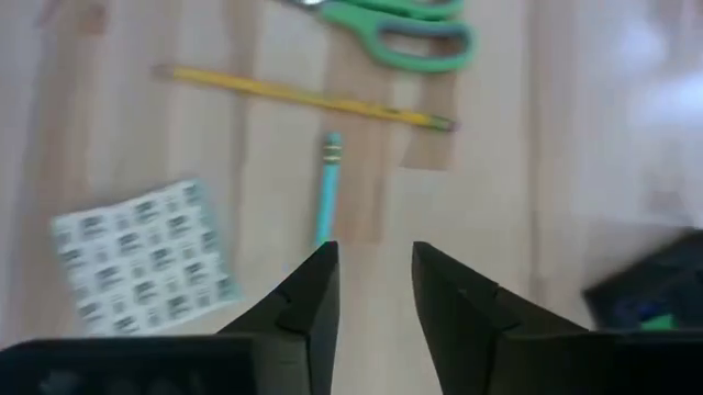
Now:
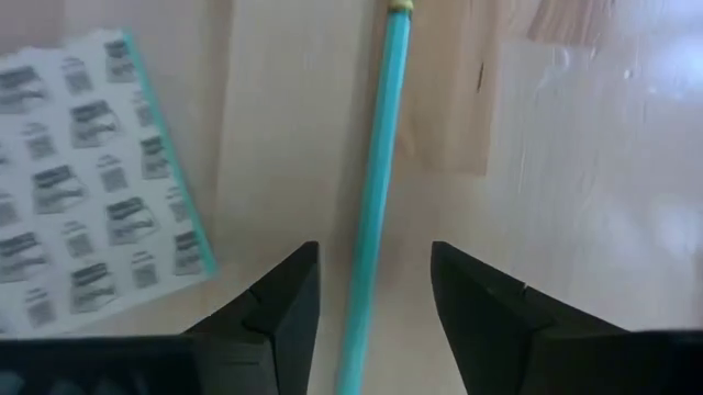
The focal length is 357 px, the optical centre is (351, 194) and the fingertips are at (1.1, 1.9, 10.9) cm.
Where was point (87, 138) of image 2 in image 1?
[176, 234]
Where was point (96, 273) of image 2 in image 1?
[180, 300]
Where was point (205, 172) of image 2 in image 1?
[233, 248]
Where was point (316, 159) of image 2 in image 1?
[288, 240]
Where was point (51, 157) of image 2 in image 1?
[159, 243]
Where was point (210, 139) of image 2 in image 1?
[235, 232]
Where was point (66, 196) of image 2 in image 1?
[167, 262]
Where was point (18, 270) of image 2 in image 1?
[145, 298]
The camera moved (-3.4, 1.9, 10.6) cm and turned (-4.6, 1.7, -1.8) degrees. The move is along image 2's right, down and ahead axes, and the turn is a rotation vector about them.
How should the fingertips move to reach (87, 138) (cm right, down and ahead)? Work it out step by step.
Match in image 1: (176, 234)
Lens distortion: small
Without the rotation = (176, 234) rotated by (4.6, -1.7, 1.8) degrees = (163, 200)
Shift in x = 163 - 87 = 76 px
Pixels from centre = 163 - 351 = -188 px
Depth = (focal length * move right - pixels from centre * move ahead) / shift = (357 * (-3.4) - (-188) * 10.6) / 76 = (-1213.8 - (-1992.8)) / 76 = 779 / 76 = 10.2 cm
Right of the camera = (x - centre x) * depth / focal length = (87 - 351) * 10.2 / 357 = -7.5 cm
Down from the camera = (y - centre y) * depth / focal length = (138 - 194) * 10.2 / 357 = -1.6 cm
From the fingertips = (right, down, depth) - fingertips = (-7.5, -1.6, 10.2) - (1.1, 1.9, 10.9) = (-8.6, -3.5, -0.7) cm
Would the fingertips close on that exact spot? no
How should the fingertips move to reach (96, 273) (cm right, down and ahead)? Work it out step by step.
Match in image 1: (180, 300)
Lens distortion: small
Without the rotation = (180, 300) rotated by (4.6, -1.7, 1.8) degrees = (168, 265)
Shift in x = 168 - 96 = 72 px
Pixels from centre = 168 - 351 = -183 px
Depth = (focal length * move right - pixels from centre * move ahead) / shift = (357 * (-3.4) - (-183) * 10.6) / 72 = (-1213.8 - (-1939.8)) / 72 = 726 / 72 = 10.1 cm
Right of the camera = (x - centre x) * depth / focal length = (96 - 351) * 10.1 / 357 = -7.2 cm
Down from the camera = (y - centre y) * depth / focal length = (273 - 194) * 10.1 / 357 = 2.2 cm
From the fingertips = (right, down, depth) - fingertips = (-7.2, 2.2, 10.1) - (1.1, 1.9, 10.9) = (-8.3, 0.3, -0.8) cm
Would the fingertips close on that exact spot? no
